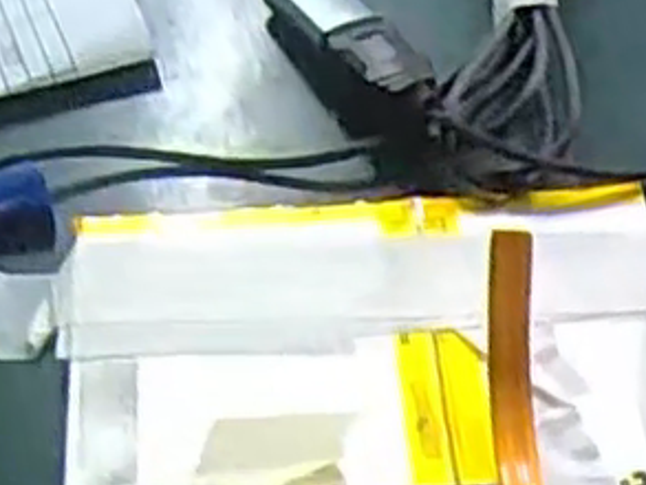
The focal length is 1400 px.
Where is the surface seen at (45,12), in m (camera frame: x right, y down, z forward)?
(-0.060, -0.049, 0.311)

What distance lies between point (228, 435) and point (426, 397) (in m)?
0.035

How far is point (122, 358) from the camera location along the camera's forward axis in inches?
9.80

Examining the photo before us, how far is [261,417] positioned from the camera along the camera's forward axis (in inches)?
9.50

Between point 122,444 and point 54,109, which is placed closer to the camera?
point 122,444

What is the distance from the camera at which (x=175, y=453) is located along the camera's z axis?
0.236 metres

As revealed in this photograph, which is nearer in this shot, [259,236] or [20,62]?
[259,236]

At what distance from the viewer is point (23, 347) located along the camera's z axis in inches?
10.02

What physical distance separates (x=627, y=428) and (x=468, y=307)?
36 mm

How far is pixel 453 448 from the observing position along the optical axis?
234 millimetres

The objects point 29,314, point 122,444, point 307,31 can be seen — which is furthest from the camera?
point 307,31

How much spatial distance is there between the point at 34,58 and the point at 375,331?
0.100m

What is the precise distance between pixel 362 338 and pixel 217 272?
0.031 metres

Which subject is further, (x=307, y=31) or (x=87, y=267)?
(x=307, y=31)

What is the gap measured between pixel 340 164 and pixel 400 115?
15mm

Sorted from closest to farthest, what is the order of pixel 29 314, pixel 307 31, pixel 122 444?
1. pixel 122 444
2. pixel 29 314
3. pixel 307 31

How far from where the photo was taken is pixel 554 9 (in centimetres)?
29.7

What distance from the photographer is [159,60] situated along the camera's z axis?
0.303m

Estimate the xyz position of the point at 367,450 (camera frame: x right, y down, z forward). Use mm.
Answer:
(7, 35, 235)

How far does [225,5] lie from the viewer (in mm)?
317

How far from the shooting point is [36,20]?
0.308m

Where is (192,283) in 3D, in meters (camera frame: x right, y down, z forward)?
(-0.024, 0.008, 0.261)

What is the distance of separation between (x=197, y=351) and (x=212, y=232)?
2.9 centimetres
